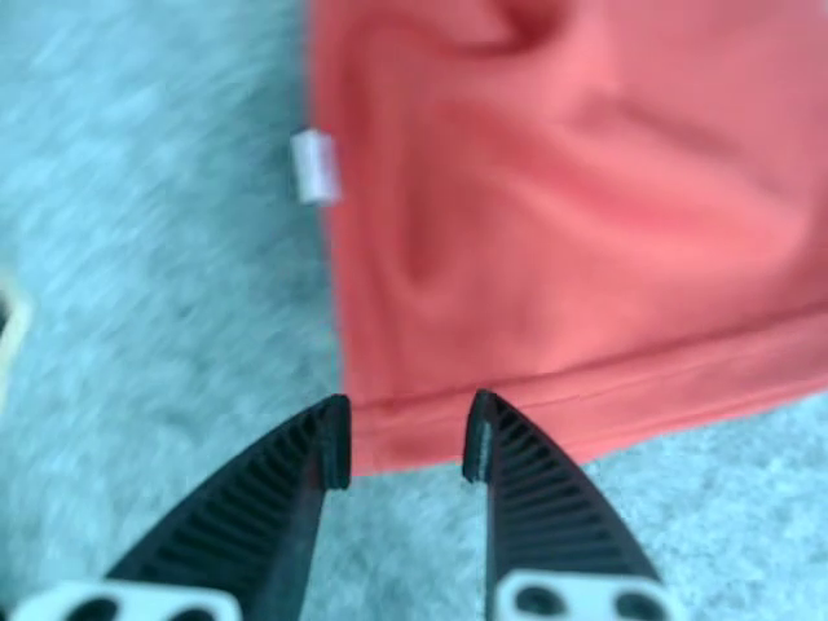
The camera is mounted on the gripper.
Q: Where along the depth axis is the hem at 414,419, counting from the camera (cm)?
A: 14.7 cm.
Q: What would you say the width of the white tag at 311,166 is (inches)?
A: 0.4 in.
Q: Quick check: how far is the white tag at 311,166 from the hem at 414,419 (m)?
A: 0.070 m.
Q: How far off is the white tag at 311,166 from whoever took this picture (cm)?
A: 15.0 cm.
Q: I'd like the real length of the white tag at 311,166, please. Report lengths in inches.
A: 0.8 in.
